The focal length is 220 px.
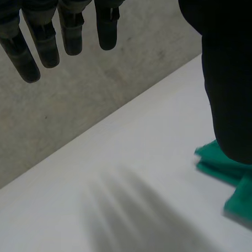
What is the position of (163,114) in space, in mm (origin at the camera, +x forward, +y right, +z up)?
(497, 83, 26)

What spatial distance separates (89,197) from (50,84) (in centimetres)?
38.2

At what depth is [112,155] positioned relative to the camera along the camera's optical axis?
0.439m

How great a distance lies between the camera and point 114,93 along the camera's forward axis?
2.245ft

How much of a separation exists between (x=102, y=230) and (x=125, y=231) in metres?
0.034

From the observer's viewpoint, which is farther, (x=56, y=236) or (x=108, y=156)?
(x=108, y=156)

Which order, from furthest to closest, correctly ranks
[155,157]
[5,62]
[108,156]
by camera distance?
[5,62], [108,156], [155,157]

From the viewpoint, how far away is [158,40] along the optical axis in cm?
71.5

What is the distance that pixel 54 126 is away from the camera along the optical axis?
2.059 ft

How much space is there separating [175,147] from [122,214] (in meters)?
0.142

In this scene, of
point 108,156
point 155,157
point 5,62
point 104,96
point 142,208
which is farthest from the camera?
point 104,96

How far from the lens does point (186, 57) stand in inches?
30.18

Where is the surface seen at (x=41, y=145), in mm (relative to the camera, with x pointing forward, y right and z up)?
(621, -247, -57)

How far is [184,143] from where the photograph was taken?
0.357 m

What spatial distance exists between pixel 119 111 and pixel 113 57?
0.165 meters

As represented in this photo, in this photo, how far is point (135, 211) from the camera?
274 mm

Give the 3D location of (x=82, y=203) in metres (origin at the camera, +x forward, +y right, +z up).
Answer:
(0.342, -0.069, -0.124)

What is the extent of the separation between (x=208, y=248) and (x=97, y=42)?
590mm

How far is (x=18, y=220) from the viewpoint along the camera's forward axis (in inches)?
15.43

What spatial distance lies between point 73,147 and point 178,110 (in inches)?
11.78

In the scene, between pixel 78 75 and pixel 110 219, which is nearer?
pixel 110 219

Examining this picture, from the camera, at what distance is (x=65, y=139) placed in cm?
64.4

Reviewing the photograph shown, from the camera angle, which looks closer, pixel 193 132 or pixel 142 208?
pixel 142 208
